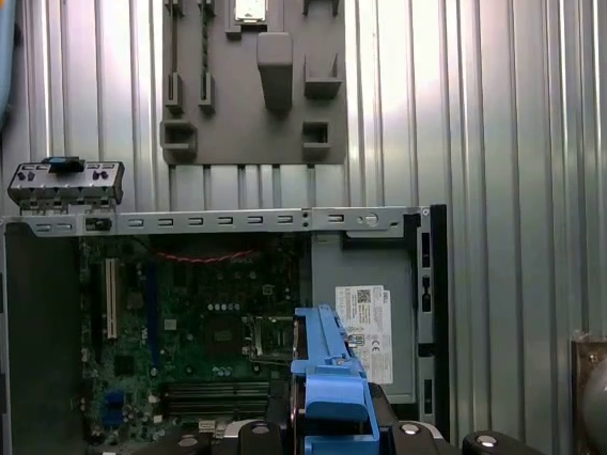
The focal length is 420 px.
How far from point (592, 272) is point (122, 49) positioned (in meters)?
0.611

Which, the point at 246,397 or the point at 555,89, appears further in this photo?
the point at 555,89

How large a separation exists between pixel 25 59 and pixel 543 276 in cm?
65.4

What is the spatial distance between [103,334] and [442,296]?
0.363 m

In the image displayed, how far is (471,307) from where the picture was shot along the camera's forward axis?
0.492 meters

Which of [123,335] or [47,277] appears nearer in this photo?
[47,277]

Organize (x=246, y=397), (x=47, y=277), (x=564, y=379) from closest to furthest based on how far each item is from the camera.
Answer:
(x=47, y=277) < (x=246, y=397) < (x=564, y=379)

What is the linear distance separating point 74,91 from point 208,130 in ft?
0.541

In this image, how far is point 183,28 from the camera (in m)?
0.480

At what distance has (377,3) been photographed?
0.498 meters

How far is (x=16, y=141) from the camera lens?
19.01 inches

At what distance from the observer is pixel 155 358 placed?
0.461m

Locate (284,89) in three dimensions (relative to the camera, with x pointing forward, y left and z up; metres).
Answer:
(0.413, 0.018, 0.134)

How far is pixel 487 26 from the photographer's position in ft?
1.643

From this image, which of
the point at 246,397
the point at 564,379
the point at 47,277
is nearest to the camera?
the point at 47,277

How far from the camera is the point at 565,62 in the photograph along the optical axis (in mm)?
502

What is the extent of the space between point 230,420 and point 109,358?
150mm

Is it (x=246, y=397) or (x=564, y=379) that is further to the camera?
(x=564, y=379)

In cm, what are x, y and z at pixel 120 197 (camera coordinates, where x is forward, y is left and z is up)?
(36.0, 15.7, 2.6)

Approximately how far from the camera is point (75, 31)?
0.488m

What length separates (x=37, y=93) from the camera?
485 mm

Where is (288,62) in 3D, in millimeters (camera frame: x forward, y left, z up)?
(345, 13, 134)

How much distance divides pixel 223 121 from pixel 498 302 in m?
0.382
